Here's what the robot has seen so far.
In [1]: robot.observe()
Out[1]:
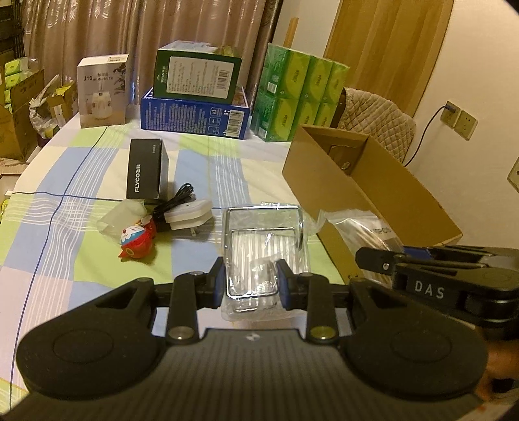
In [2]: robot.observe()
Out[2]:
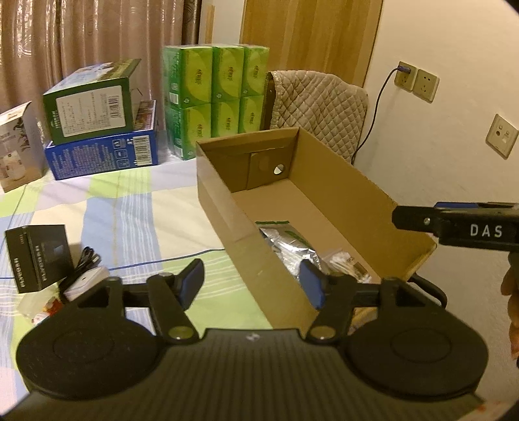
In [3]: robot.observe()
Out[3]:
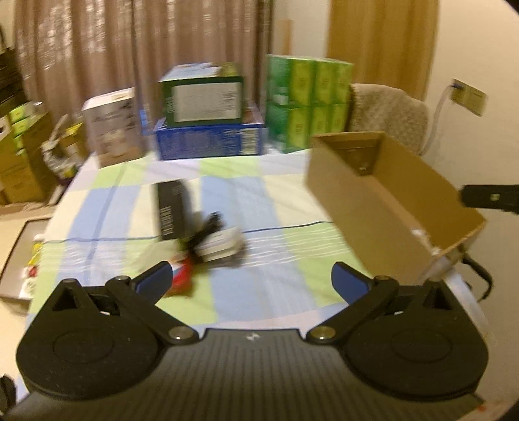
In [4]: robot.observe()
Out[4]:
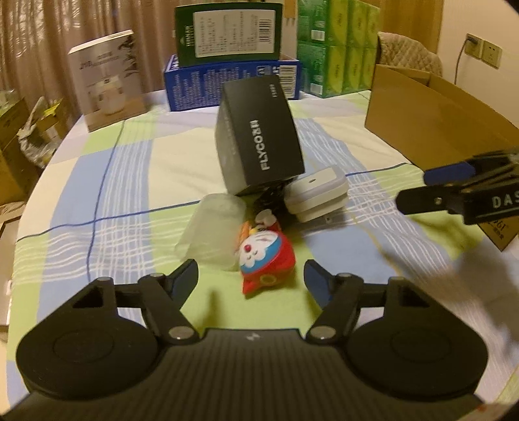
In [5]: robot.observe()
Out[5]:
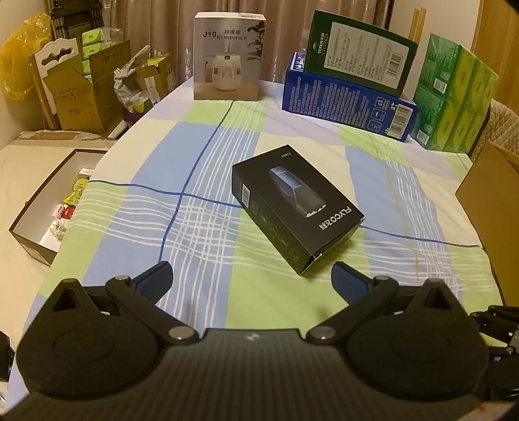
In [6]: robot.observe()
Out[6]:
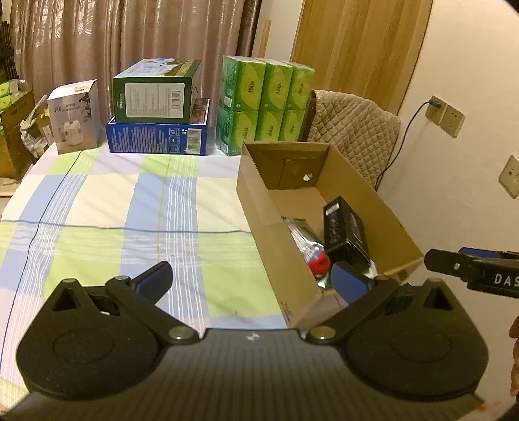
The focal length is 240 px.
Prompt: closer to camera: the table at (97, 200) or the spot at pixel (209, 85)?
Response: the table at (97, 200)

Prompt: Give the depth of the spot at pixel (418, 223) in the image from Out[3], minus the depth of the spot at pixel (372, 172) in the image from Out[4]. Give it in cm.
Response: 15 centimeters

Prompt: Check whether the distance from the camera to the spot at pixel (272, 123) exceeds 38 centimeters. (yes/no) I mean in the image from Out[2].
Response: yes

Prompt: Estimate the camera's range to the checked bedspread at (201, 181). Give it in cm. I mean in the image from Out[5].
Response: ~30 centimeters

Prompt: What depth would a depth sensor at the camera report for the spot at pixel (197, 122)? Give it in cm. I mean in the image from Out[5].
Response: ~40 centimeters

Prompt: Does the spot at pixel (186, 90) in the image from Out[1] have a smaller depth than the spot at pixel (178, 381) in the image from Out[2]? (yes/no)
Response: no

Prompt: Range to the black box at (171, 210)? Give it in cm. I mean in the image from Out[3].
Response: ~31 centimeters

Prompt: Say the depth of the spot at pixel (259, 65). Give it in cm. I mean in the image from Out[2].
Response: ~53 centimeters

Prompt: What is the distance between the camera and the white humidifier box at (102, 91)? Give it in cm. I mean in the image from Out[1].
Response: ~48 centimeters

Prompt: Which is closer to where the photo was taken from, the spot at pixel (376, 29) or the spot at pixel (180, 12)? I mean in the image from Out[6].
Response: the spot at pixel (376, 29)

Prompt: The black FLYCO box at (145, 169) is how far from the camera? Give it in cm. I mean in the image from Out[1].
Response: ~28 centimeters

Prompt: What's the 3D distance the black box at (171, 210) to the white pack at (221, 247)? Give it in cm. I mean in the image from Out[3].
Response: ~9 centimeters

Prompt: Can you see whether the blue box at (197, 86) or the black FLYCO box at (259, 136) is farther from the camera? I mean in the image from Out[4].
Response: the blue box

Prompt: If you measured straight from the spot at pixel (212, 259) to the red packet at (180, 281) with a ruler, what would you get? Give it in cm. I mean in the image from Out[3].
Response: ~7 centimeters

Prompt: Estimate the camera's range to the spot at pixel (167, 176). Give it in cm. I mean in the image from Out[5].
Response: ~30 centimeters

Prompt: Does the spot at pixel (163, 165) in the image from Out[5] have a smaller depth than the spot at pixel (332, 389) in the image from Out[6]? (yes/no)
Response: no

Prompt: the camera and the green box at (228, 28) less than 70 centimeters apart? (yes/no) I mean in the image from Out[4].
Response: yes

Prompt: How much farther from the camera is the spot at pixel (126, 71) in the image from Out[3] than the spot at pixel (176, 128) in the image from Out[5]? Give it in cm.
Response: 82 centimeters

